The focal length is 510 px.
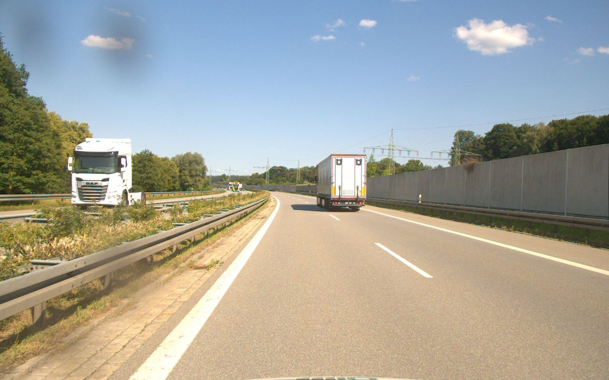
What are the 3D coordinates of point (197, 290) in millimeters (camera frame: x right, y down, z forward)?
(-1726, 1530, 7888)

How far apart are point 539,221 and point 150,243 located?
15793mm

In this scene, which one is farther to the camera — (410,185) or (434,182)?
(410,185)

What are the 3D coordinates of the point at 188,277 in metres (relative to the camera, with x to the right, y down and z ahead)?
(-2.20, 1.57, 9.30)

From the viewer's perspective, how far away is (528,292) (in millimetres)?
7963

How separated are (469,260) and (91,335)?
8537mm

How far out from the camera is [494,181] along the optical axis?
2838 centimetres

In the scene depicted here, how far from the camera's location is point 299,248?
13873mm

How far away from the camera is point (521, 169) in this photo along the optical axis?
2519 centimetres

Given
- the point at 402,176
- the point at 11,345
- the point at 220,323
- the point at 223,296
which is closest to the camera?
the point at 11,345

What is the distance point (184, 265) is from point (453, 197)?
92.3 ft

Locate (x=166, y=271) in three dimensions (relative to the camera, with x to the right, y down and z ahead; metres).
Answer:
(-2.56, 1.45, 9.16)

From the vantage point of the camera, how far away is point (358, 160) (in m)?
35.8

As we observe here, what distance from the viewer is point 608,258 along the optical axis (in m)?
12.2

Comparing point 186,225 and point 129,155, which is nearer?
point 186,225

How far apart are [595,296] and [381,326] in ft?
12.9

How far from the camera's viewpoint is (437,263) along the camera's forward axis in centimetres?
1123

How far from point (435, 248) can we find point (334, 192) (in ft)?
71.4

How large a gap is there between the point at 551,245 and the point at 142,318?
12.6 metres

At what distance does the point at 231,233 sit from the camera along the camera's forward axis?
18.1 m

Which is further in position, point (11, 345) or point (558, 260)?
point (558, 260)

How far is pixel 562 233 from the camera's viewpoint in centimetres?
1811

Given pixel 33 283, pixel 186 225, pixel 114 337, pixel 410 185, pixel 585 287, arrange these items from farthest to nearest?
pixel 410 185 > pixel 186 225 > pixel 585 287 > pixel 114 337 > pixel 33 283
